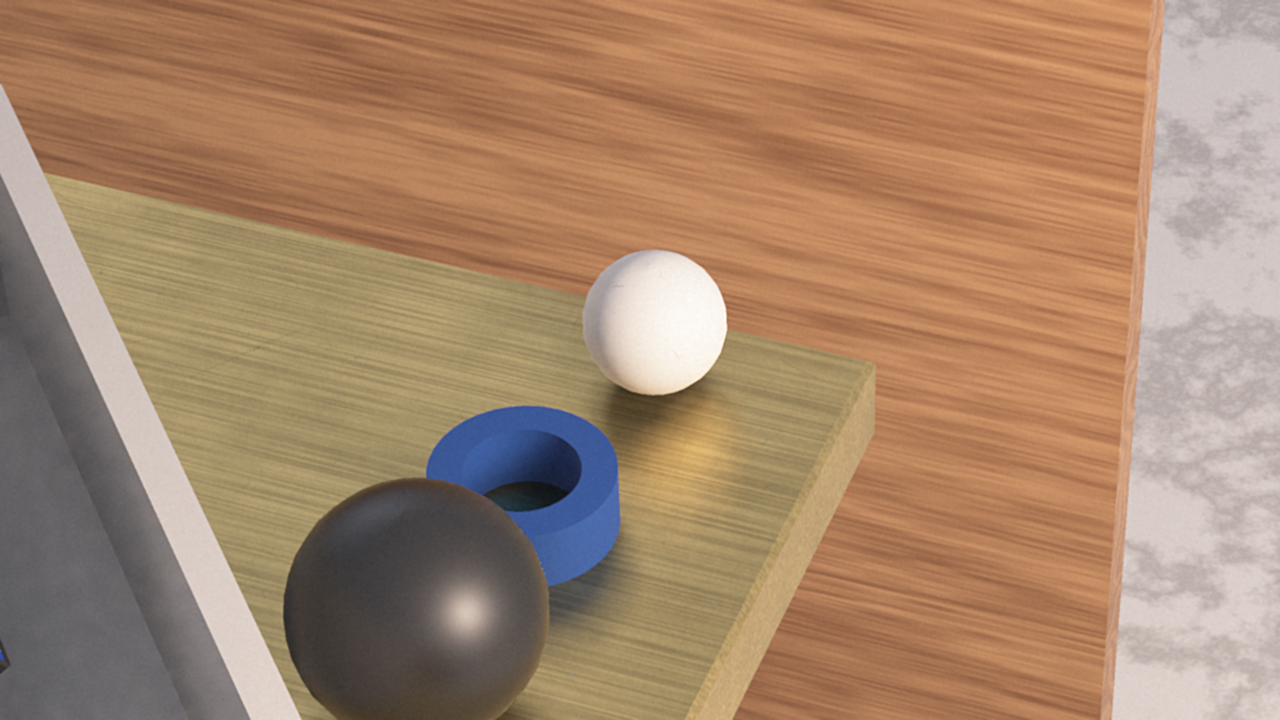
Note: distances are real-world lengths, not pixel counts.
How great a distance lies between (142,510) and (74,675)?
63mm

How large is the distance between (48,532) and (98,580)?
0.079 feet

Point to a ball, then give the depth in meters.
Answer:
(416, 605), 0.943 meters

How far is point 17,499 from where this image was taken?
3.464 ft

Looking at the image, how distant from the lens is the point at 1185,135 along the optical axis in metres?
2.191

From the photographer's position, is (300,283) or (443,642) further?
(300,283)

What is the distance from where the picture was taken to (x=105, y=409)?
3.214ft

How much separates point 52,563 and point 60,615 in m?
0.020

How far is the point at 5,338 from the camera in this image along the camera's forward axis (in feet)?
3.628

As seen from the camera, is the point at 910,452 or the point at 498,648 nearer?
the point at 498,648

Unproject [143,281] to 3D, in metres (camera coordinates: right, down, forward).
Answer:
(-0.143, -0.023, 1.127)

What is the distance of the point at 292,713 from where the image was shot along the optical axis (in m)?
0.894

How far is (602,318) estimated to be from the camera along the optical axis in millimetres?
1063

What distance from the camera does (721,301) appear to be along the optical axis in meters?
1.072

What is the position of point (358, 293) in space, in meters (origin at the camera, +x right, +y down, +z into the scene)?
(-0.081, -0.019, 1.121)

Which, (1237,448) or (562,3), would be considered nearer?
(562,3)

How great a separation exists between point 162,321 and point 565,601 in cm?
16.5

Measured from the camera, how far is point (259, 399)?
42.82 inches
